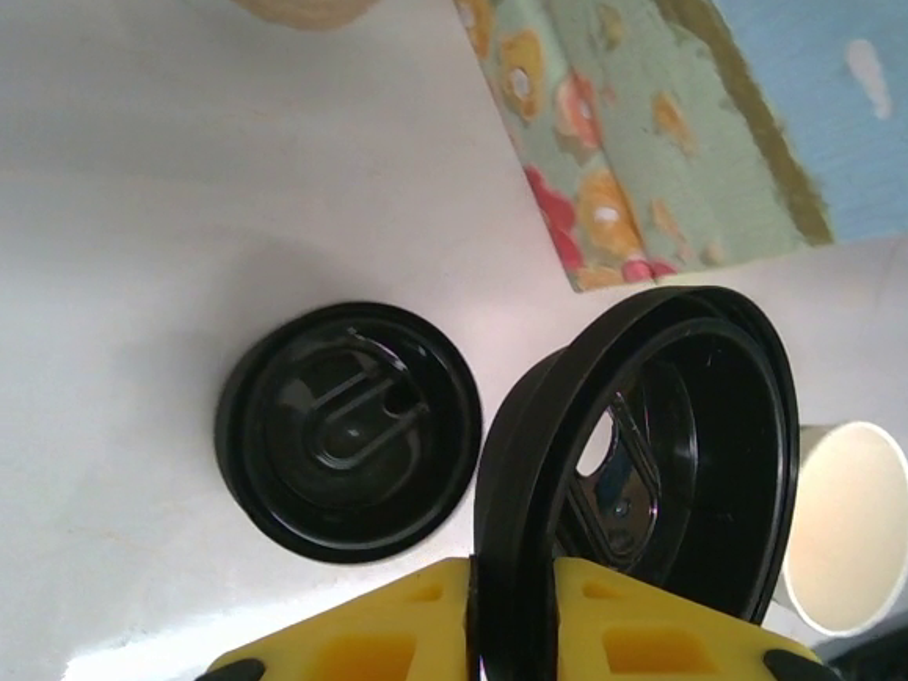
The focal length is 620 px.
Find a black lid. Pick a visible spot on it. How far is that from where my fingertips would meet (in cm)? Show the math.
Where the fingertips would meet: at (513, 589), depth ~ 9.4 cm
Black lid: at (350, 411), depth ~ 22.2 cm
Ahead = object depth - fingertip depth = 22.2 - 9.4 = 12.8 cm
Right of the fingertips ~ -5.6 cm
Down from the fingertips ~ -1.6 cm
Total distance = sqrt(ahead**2 + right**2 + down**2) = sqrt(12.8**2 + (-5.6)**2 + (-1.6)**2) = 14.1 cm
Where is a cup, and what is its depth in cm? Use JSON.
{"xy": [852, 548], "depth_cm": 28.5}
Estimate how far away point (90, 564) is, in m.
0.22
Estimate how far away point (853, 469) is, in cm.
28.4
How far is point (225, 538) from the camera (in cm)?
24.0
